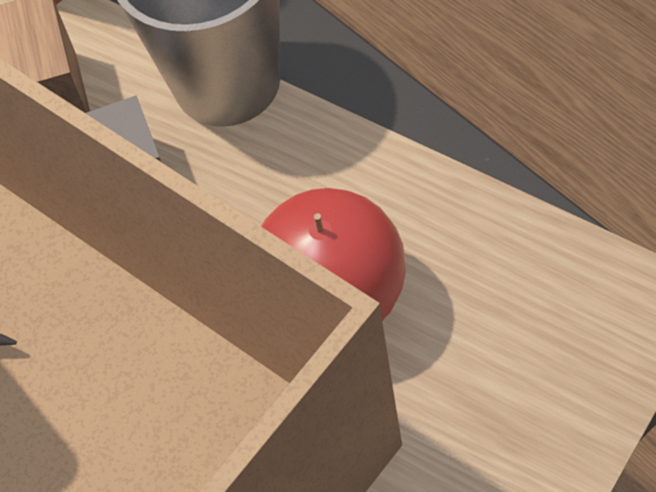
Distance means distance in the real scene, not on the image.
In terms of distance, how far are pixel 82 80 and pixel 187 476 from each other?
7.71 inches

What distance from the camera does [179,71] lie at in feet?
2.019

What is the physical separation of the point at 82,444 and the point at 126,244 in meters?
0.079

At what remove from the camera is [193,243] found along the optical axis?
533 millimetres

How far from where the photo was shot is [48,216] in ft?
2.094

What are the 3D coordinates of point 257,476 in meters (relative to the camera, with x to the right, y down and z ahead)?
(-0.021, 0.071, 0.466)

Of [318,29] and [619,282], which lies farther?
[318,29]

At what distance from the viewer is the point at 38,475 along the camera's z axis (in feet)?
1.917

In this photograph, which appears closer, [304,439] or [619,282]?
[304,439]

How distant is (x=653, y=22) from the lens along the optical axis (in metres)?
1.539

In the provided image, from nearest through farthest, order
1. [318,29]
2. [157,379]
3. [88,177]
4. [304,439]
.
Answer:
[304,439], [88,177], [157,379], [318,29]

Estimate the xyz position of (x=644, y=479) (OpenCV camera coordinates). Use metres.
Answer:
(0.273, 0.201, 1.309)

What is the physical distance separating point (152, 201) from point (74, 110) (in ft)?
0.134

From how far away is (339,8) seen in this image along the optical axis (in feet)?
5.213

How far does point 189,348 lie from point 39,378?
0.061 m

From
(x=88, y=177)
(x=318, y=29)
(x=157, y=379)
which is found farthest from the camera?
(x=318, y=29)

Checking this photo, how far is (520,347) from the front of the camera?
0.593m

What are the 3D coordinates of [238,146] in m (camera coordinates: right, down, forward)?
(-0.038, -0.043, 0.652)

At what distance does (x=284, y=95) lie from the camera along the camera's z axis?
0.662 meters

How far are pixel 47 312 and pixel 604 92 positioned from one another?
0.984 meters

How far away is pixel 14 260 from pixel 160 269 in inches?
3.12

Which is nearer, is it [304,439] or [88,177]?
[304,439]

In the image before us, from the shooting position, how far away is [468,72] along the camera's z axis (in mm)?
1533
